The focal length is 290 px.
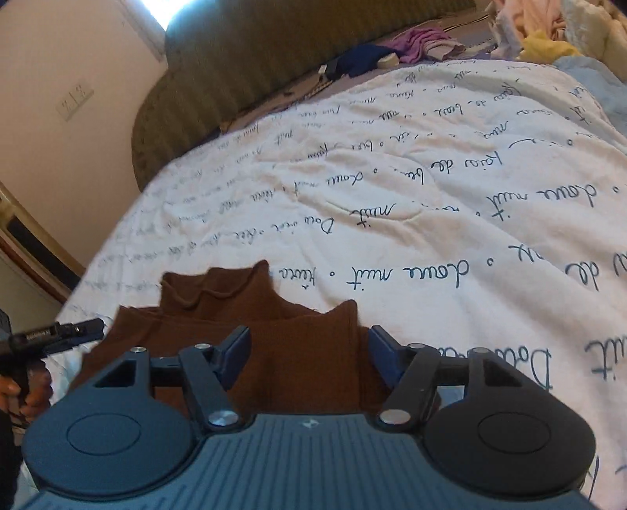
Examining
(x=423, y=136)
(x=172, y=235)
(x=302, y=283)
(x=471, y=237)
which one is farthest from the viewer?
(x=172, y=235)

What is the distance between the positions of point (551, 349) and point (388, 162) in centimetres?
23.9

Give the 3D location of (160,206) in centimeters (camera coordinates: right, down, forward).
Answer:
(-32.0, -12.3, 54.7)

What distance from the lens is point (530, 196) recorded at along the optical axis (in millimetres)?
163

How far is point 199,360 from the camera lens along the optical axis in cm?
8.5

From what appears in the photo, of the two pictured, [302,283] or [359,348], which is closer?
[359,348]

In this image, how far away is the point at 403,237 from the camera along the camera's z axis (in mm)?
222

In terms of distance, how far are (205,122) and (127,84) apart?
1.236ft

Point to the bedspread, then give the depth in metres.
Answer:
(431,195), 0.230 metres

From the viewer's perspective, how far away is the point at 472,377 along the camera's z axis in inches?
2.73

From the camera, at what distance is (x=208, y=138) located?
1.021 metres

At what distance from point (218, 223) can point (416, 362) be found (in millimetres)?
360

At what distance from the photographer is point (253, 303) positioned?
241 millimetres

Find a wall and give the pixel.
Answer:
(58, 98)

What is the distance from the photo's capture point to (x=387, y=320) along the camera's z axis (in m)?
0.184

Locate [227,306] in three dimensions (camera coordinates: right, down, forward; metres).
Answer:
(-0.078, 0.037, 0.260)

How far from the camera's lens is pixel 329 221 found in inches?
11.12

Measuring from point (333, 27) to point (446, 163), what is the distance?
3.824 ft

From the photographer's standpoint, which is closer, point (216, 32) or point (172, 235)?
point (172, 235)
